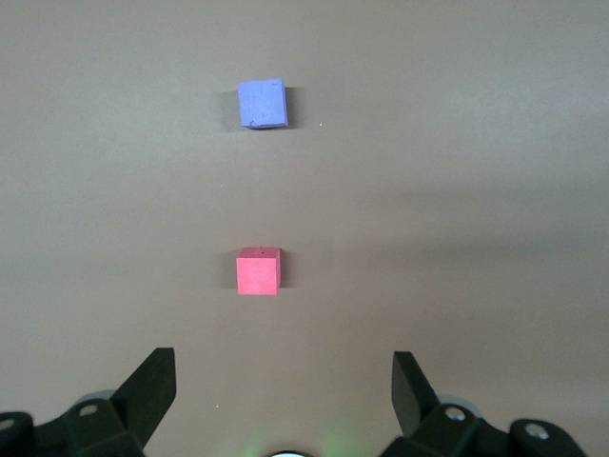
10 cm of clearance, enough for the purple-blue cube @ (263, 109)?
yes

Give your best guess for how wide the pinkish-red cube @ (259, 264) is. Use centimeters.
around 6.5 cm

